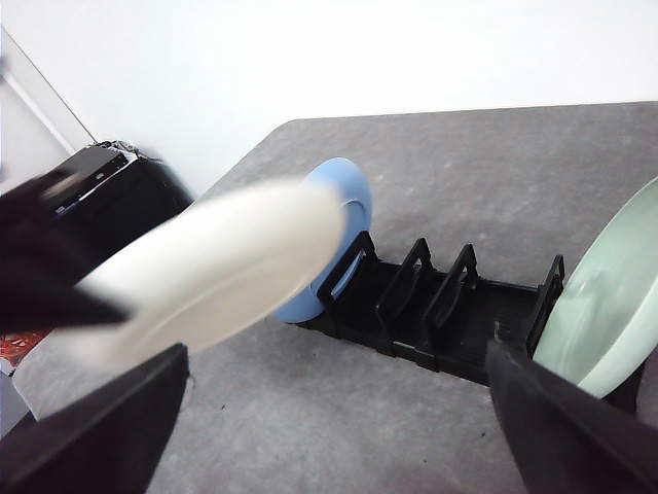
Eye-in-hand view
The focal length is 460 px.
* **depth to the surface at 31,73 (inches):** 71.0
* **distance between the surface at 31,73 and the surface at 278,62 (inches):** 53.6
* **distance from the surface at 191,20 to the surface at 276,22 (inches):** 10.3
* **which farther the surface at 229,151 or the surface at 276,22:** surface at 229,151
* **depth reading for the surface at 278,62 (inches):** 39.0
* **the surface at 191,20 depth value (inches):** 41.6
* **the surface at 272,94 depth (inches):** 42.5
